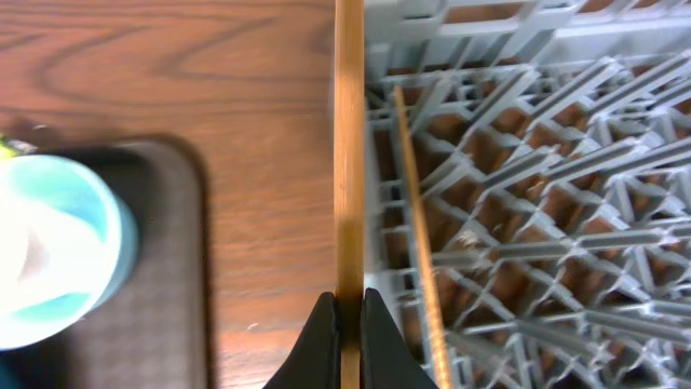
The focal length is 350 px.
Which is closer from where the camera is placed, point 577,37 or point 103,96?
point 577,37

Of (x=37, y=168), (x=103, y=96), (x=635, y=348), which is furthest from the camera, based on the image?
(x=103, y=96)

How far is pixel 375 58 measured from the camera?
260mm

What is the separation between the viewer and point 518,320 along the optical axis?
0.826ft

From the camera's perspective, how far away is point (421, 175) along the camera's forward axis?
0.286m

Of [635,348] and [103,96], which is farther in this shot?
[103,96]

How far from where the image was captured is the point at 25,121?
28.5 cm

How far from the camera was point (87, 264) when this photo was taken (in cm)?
22.5

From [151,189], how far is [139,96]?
0.084 m

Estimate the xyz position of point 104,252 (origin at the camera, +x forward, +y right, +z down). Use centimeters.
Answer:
(24.2, -16.6, 4.1)

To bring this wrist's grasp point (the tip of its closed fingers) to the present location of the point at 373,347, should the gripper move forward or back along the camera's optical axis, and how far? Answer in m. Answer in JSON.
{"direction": "back", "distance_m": 0.031}

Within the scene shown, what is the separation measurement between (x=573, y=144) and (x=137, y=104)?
362 millimetres

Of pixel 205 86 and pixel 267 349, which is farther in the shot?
pixel 205 86

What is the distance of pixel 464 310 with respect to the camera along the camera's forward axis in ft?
0.832

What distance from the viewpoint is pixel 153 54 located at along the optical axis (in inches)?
11.90

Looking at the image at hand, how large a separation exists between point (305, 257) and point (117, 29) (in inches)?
10.20

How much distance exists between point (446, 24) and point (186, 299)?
10.82 inches

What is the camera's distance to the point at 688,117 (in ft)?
0.950

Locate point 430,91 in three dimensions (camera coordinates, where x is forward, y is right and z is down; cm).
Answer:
(22.0, 5.5, -6.4)

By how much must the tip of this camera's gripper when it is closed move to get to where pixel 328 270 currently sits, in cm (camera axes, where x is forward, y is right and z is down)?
(17.7, -1.0, 2.5)

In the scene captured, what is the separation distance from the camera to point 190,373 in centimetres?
25.0

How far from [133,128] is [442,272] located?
277mm

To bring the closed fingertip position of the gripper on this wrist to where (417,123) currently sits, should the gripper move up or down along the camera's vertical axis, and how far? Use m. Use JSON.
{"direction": "up", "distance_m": 0.087}

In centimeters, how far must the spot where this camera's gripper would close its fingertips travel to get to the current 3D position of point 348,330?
1.0

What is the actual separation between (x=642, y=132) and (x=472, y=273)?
18.3 centimetres

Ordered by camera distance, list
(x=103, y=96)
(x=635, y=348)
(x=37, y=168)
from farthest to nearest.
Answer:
(x=103, y=96)
(x=635, y=348)
(x=37, y=168)

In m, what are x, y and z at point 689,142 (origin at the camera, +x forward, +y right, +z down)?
(0.223, 0.223, -0.033)
